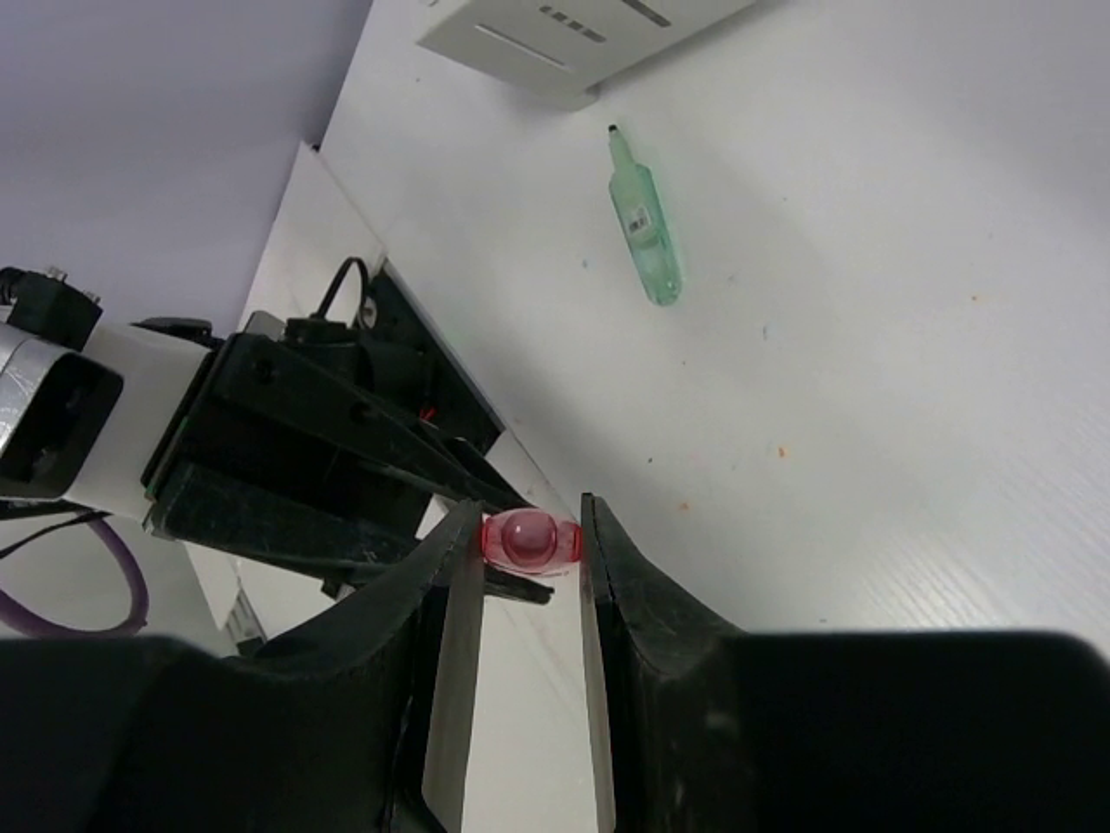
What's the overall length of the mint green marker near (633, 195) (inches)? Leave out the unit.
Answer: 4.6
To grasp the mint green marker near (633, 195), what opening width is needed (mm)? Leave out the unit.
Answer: 25
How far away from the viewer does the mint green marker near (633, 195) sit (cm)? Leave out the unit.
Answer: 40.3
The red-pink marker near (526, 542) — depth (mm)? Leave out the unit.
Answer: 150
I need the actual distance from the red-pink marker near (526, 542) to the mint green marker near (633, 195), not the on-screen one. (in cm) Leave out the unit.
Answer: 30.4
